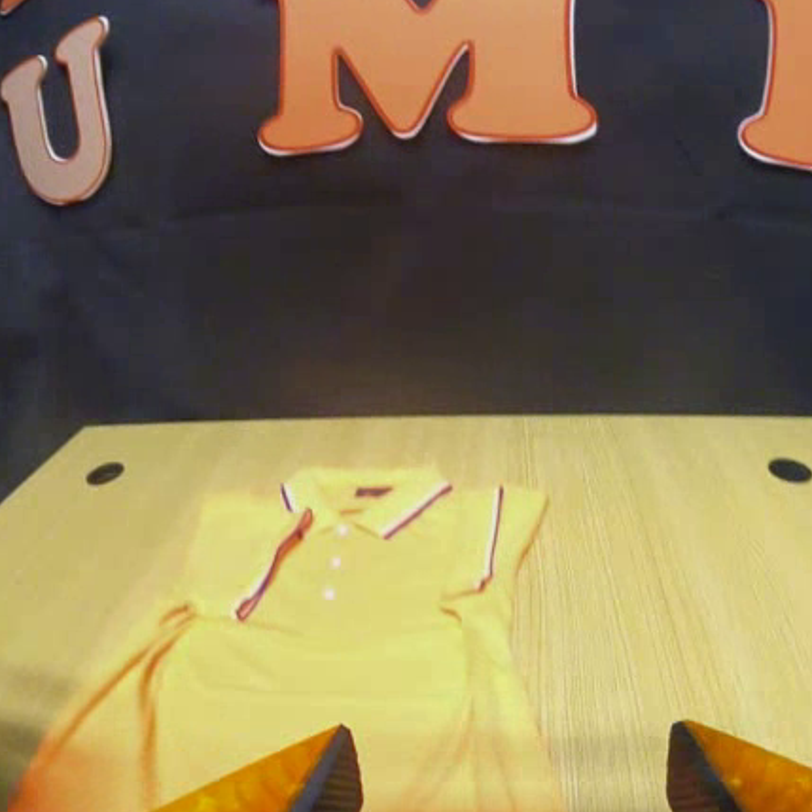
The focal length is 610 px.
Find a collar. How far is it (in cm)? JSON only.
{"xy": [318, 485], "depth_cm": 60.5}
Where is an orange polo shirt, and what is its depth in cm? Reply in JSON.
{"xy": [328, 627], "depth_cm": 42.6}
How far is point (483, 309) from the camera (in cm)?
64.9
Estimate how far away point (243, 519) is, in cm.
55.1
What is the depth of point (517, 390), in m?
0.725
